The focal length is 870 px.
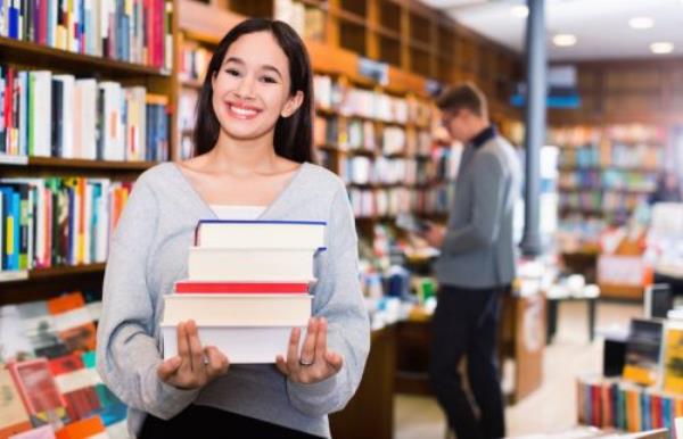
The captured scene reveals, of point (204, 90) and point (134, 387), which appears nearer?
point (134, 387)

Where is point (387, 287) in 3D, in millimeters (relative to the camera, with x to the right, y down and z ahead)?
(268, 394, 5043)

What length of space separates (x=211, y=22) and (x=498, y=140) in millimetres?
1849

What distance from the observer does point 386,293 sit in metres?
5.04

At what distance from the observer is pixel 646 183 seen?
1192 centimetres

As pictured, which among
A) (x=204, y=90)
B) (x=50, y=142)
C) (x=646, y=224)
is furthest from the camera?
(x=646, y=224)

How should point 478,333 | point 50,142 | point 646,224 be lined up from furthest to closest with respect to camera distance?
point 646,224 → point 478,333 → point 50,142

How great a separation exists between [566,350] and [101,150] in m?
5.24

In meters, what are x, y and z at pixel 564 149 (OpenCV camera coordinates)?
(3.16, -0.99, 12.30)

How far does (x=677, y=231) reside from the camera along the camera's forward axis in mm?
7840

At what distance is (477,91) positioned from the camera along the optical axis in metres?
4.03

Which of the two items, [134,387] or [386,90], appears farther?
[386,90]

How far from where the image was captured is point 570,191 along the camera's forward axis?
40.7 ft

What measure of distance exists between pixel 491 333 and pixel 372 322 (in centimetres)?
56

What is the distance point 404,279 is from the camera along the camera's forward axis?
5.01 meters

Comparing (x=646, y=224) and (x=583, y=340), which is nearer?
(x=583, y=340)

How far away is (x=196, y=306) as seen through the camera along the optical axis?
1.20 metres

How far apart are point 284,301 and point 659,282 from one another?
17.3ft

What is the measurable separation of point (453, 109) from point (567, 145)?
28.6 ft

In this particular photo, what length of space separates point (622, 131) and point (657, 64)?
102 cm

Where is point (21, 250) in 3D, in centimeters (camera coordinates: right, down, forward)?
(-93, 9, 253)

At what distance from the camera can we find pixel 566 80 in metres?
11.8

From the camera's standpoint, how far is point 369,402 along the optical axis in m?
4.13
